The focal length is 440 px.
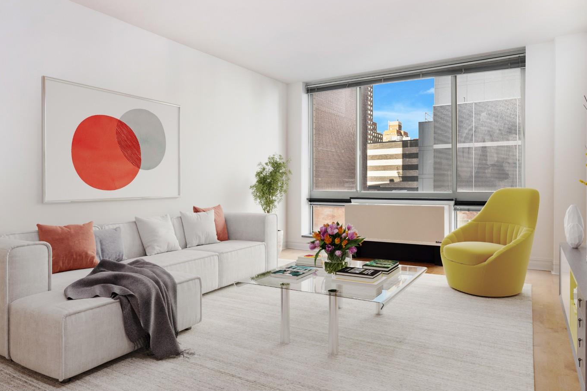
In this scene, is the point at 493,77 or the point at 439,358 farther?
the point at 493,77

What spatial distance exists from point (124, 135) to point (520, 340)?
12.8ft

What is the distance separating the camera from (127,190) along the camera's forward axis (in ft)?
14.6

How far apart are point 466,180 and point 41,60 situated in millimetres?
5189

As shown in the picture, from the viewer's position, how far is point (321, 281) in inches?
121

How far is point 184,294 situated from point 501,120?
4770mm

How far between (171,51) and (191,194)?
1.69 m

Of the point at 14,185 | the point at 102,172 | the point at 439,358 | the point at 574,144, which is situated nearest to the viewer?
the point at 439,358

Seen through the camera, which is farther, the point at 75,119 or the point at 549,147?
the point at 549,147

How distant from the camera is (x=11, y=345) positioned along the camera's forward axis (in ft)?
8.32

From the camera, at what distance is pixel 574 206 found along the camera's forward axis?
362 cm

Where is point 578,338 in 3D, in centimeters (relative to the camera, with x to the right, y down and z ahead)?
(144, 72, 227)

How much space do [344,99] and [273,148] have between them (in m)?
1.39

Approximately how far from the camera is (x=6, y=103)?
344 centimetres

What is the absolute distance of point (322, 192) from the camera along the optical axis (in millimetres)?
7257

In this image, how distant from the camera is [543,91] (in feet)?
17.8

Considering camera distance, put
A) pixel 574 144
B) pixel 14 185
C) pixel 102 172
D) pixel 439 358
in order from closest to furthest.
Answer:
pixel 439 358
pixel 14 185
pixel 102 172
pixel 574 144

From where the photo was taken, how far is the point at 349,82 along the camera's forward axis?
6.92m

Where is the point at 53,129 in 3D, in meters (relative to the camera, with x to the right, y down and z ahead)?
(-2.10, -0.57, 3.76)

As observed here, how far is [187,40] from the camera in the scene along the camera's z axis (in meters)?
5.09

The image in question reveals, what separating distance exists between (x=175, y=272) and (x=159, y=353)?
676 mm

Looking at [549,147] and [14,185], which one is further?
[549,147]

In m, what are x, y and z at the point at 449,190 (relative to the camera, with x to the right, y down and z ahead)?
(2.16, -0.07, 6.21)
